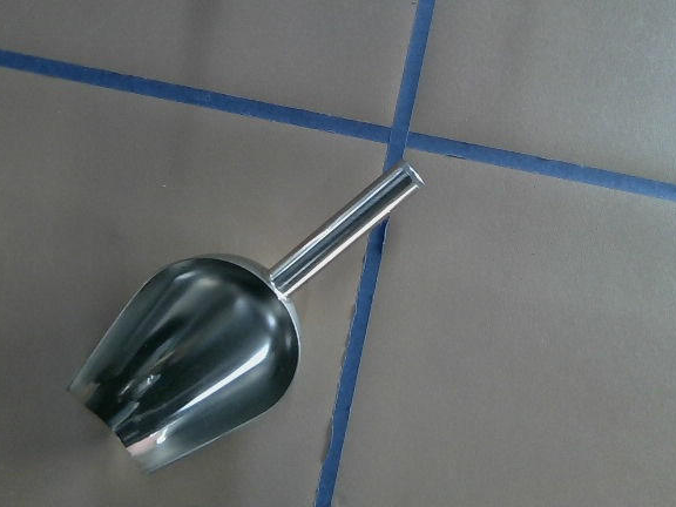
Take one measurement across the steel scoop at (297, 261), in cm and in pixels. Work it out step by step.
Real size: about 22.9 cm
Edges: (115, 432), (403, 162)
Apparent size = sqrt((403 - 115)^2 + (432 - 162)^2) = 395 px
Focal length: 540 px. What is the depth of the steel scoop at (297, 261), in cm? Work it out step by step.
Depth = focal length * real size / apparent size = 540 * 22.9 / 395 = 31.3 cm
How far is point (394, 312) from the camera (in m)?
0.335
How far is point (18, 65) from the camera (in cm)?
32.5
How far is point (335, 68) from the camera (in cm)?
32.7
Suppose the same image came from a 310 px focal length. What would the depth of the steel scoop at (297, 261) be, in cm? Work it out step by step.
Depth = focal length * real size / apparent size = 310 * 22.9 / 395 = 18.0 cm
